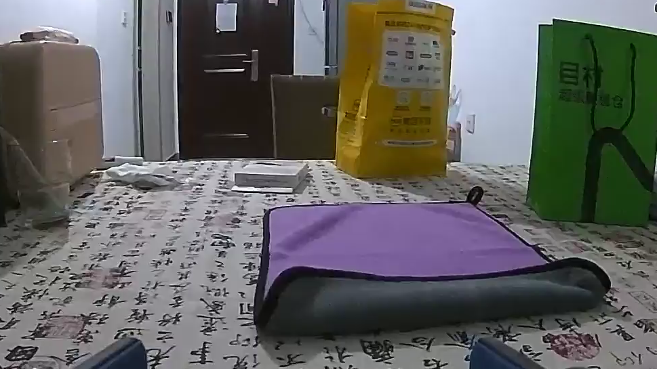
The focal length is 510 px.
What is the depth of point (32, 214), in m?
0.57
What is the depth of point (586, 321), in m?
0.36
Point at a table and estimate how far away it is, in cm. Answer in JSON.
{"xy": [110, 281], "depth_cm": 42.9}
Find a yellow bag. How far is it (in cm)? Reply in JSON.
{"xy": [398, 91], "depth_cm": 81.6}
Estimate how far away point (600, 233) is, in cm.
58.3
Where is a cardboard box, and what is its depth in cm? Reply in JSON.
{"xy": [52, 105], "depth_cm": 63.7}
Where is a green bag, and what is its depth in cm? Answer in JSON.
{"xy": [594, 118], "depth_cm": 59.6}
